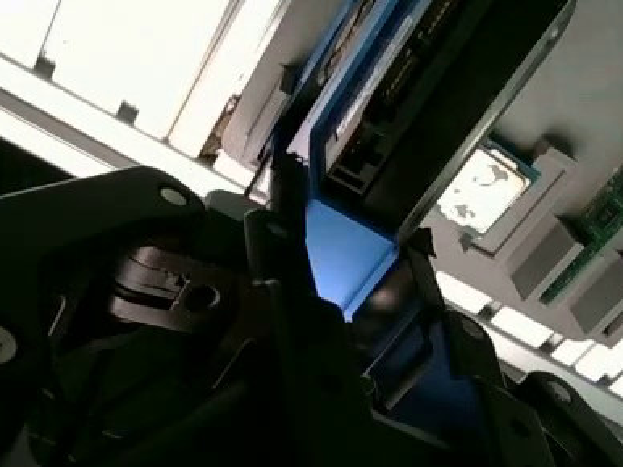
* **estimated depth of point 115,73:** 270 millimeters
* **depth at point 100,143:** 284 millimeters
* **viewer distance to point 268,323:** 89 millimeters
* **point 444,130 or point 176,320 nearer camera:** point 176,320
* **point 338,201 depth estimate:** 132 millimeters
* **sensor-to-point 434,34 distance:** 124 millimeters
